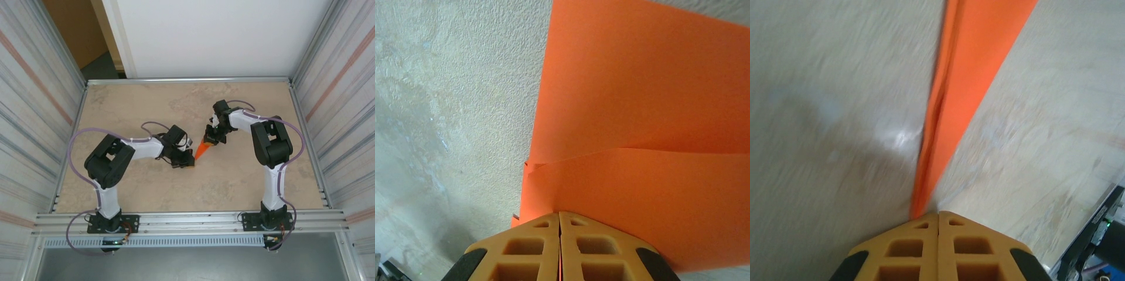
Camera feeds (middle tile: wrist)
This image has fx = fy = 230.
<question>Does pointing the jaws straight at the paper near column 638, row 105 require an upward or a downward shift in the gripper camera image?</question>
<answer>Up.</answer>
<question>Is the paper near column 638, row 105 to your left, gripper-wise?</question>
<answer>No.</answer>
